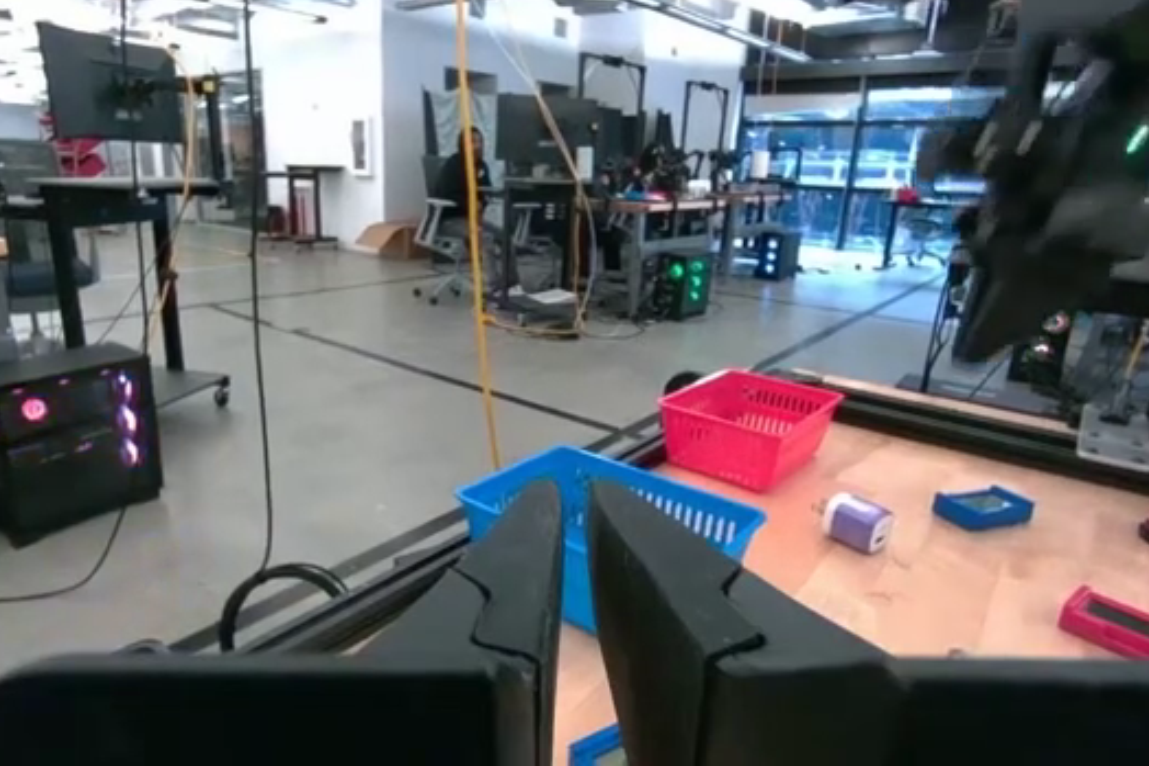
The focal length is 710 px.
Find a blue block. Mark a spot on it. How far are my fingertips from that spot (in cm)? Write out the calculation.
Where the fingertips would meet: pixel (567, 503), depth ≈ 11.0 cm
Blue block: pixel (985, 510), depth ≈ 52.7 cm
Ahead = object depth − fingertip depth = 52.7 − 11.0 = 41.7 cm
Right of the fingertips ≈ 35.3 cm
Down from the fingertips ≈ 7.9 cm
Straight-line distance = √(ahead² + right² + down²) = √(41.7² + 35.3² + 7.9²) = 55.2 cm
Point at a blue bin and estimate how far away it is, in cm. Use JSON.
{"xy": [711, 514], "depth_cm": 43.9}
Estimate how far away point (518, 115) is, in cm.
400.3
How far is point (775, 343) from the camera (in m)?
3.853
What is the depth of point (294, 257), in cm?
585.9
